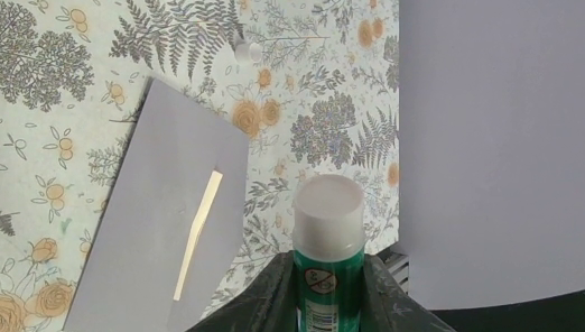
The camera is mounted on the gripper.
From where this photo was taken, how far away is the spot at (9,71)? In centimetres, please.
34.8 cm
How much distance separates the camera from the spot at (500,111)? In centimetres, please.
74.9 cm
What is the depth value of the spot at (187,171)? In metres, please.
0.468 m
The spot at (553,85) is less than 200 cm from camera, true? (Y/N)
Y
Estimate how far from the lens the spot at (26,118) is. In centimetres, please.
35.7 cm
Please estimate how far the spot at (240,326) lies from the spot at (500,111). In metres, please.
0.754 m
